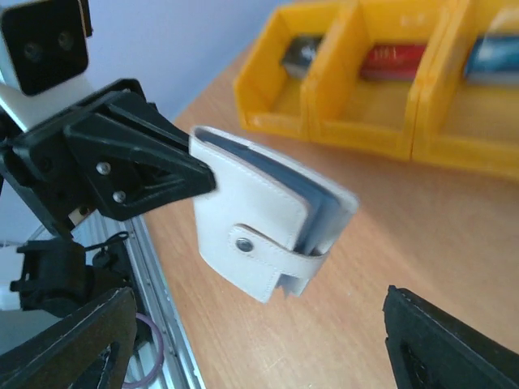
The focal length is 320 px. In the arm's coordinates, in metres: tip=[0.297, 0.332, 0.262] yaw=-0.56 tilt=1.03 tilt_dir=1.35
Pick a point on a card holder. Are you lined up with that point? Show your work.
Card holder: pixel (271, 222)
Going straight down, the gripper lands at: (394, 343)
Offset right in the picture ≈ -0.016 m
Offset up in the picture ≈ 0.044 m
Picture right, in the arm's axes = (cos(yaw), sin(yaw)) = (cos(-0.56), sin(-0.56)) = (0.847, -0.531)
Picture up, in the arm's axes = (-sin(yaw), cos(yaw)) = (0.531, 0.847)
Move = offset right × picture right + offset up × picture up = -0.016 × (0.847, -0.531) + 0.044 × (0.531, 0.847) = (0.010, 0.046) m
Goal = tip + move = (0.297, 0.332) + (0.010, 0.046) = (0.307, 0.378) m
Length of the move = √(0.010² + 0.046²) = 0.047 m
Lined up (within 0.02 m)? 0.047 ≥ 0.02, so no
